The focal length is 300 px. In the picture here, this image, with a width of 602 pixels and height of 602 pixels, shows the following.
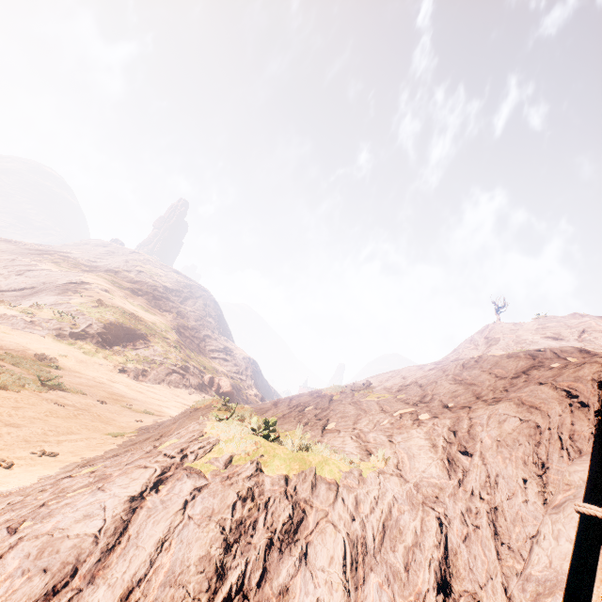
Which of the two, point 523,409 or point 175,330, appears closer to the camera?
point 523,409

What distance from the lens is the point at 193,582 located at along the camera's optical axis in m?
3.30

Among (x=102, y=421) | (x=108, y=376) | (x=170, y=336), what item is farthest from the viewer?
(x=170, y=336)

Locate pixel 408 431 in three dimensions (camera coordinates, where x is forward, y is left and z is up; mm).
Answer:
(7219, -2583, -3124)

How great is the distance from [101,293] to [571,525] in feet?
163

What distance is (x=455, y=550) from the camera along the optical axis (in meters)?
4.68

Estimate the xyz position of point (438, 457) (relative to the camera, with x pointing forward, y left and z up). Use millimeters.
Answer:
(6180, -2829, -3215)

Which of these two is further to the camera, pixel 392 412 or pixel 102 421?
pixel 102 421

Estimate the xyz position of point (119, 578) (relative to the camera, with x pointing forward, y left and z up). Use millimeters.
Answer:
(3141, 1889, -2890)

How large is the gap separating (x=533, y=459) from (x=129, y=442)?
10607 millimetres

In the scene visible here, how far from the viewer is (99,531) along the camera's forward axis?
346 cm

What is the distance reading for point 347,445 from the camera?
6.94 meters

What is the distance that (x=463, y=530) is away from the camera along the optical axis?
16.3ft

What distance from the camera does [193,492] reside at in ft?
13.8

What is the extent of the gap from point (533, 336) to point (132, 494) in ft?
119

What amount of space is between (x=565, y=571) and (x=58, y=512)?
20.7ft

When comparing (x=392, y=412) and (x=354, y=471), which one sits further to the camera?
(x=392, y=412)

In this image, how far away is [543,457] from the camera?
5.59m

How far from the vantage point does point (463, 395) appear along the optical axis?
9102 millimetres

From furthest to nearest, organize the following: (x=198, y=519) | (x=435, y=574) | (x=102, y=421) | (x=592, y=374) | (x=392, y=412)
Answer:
(x=102, y=421), (x=392, y=412), (x=592, y=374), (x=435, y=574), (x=198, y=519)

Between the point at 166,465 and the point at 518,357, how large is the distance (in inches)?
416

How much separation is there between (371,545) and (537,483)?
334 cm

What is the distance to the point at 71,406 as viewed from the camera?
1318 cm
